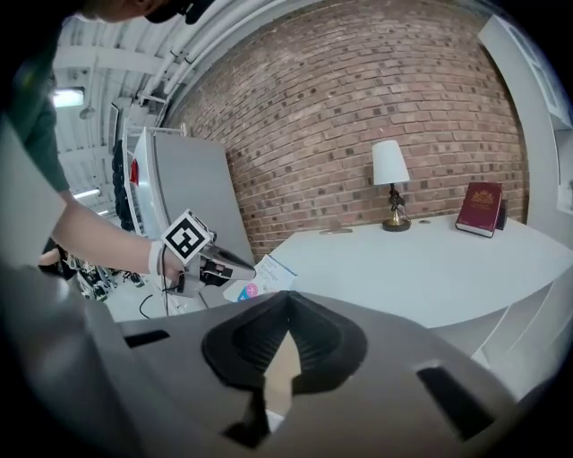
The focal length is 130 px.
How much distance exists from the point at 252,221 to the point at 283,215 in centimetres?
28.0

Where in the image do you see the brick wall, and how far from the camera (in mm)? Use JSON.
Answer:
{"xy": [359, 107], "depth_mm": 518}

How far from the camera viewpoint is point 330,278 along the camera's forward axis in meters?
0.356

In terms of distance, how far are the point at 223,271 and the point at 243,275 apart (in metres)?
0.044

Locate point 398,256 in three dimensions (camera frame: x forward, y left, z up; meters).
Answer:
(0.343, -0.342, -0.095)

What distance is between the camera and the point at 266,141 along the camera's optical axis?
794 millimetres

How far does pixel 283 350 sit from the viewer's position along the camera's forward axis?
272 millimetres

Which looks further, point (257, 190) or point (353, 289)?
point (257, 190)

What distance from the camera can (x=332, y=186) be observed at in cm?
71.3

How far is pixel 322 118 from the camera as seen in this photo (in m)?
0.616

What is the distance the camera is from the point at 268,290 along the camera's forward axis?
0.262 m

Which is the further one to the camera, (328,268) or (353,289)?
(328,268)

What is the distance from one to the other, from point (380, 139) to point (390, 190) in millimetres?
282

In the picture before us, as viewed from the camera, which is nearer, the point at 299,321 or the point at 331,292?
the point at 299,321

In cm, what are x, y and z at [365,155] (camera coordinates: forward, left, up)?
(59.1, -39.9, 36.1)

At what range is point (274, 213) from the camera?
36.45 inches

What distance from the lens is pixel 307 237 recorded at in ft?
2.428

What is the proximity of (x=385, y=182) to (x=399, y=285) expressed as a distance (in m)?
0.401
